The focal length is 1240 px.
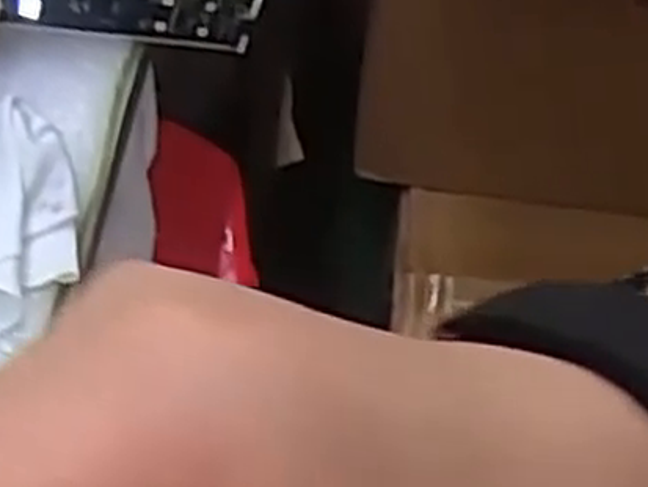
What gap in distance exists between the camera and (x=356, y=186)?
2.878ft

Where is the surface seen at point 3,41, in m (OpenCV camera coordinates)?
(-0.111, -0.070, 0.427)

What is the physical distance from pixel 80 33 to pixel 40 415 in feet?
1.09

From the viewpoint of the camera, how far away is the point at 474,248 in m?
0.87

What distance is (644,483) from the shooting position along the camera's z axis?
166mm

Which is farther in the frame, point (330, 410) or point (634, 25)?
point (634, 25)

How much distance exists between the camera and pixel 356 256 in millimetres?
899

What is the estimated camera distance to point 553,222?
876 millimetres

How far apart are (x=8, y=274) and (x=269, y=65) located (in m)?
0.52

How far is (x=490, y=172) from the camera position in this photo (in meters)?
0.86

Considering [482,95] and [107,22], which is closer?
[107,22]

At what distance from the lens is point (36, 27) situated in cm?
43.2

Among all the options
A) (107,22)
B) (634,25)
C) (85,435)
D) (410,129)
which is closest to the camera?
(85,435)

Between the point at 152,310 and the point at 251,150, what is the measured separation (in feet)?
2.34

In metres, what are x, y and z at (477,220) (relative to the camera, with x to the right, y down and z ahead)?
(0.107, -0.016, 0.874)

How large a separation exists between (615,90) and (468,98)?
0.09 m

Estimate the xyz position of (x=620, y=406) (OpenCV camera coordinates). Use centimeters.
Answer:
(4.1, 2.3, 17.4)

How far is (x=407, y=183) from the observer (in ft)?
2.87

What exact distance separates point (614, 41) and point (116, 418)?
26.47 inches

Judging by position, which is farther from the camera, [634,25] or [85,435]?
[634,25]

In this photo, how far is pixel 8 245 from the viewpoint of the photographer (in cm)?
35.7

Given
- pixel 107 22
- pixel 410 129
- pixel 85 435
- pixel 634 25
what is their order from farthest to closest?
pixel 410 129, pixel 634 25, pixel 107 22, pixel 85 435
